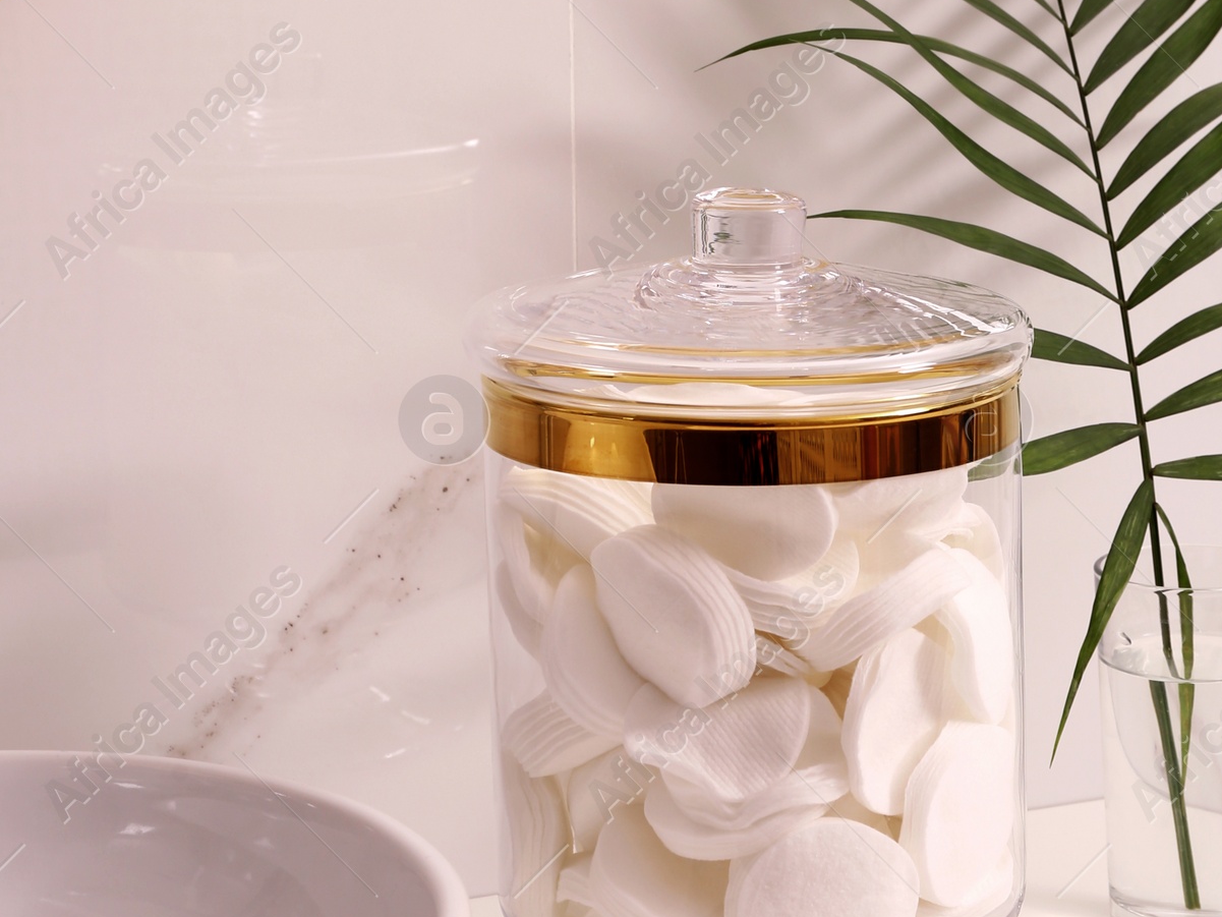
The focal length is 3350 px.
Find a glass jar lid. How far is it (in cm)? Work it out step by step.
Pixel: (740, 340)
Opposite edges: (476, 350), (1029, 330)
Span in the image = sqrt((1029 - 476)^2 + (350 - 330)^2) = 553 px
Real span: about 14.6 cm
Depth = focal length * real span / span in the image = 3350 * 14.6 / 553 = 88.4 cm
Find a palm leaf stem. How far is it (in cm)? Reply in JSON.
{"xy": [1141, 408], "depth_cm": 104.1}
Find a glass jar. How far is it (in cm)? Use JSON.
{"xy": [755, 696], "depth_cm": 85.3}
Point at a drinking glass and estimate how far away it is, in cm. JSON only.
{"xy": [1195, 753], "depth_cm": 101.9}
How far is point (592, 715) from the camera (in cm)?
86.6
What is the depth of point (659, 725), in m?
0.856
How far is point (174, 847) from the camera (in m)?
0.909
